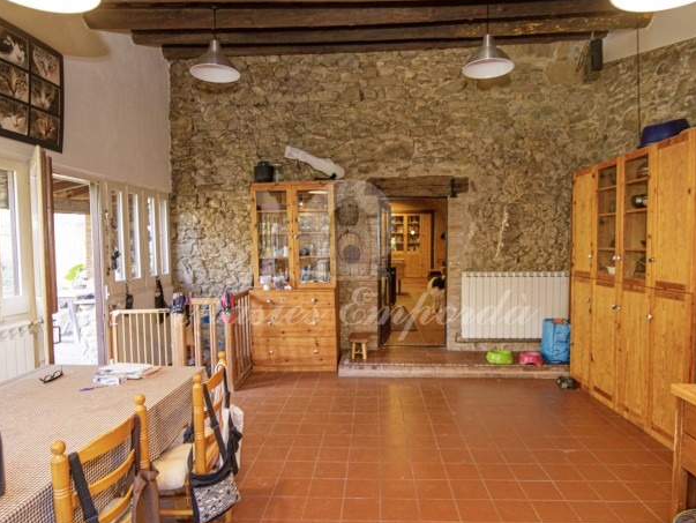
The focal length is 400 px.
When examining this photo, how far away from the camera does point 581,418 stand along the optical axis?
11.5ft

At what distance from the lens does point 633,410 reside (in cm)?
337

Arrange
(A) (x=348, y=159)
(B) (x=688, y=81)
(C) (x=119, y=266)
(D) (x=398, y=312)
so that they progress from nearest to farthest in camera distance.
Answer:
(B) (x=688, y=81), (C) (x=119, y=266), (A) (x=348, y=159), (D) (x=398, y=312)

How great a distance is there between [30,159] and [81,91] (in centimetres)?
91

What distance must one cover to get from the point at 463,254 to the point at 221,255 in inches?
126

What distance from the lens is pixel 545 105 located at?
4.94 meters

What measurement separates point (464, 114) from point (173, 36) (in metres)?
3.50

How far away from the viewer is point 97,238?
412 cm

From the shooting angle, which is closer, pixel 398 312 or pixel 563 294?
pixel 563 294

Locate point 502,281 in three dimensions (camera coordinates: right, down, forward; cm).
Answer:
(197, 25, 507)

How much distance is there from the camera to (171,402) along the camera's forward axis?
6.88ft

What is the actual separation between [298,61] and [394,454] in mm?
4661

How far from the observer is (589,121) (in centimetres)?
486

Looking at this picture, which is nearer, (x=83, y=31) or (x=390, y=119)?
(x=83, y=31)

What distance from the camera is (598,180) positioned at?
153 inches

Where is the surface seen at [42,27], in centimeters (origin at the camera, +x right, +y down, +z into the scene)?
(-252, -193, 337)

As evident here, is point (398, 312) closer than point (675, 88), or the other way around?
point (675, 88)

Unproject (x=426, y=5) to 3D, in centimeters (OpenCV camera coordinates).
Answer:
(78, -253, 395)

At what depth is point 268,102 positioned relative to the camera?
5233mm

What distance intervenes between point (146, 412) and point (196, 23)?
3.96 m

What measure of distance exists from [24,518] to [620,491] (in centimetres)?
305

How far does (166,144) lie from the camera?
5306mm

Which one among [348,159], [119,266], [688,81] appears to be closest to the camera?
[688,81]
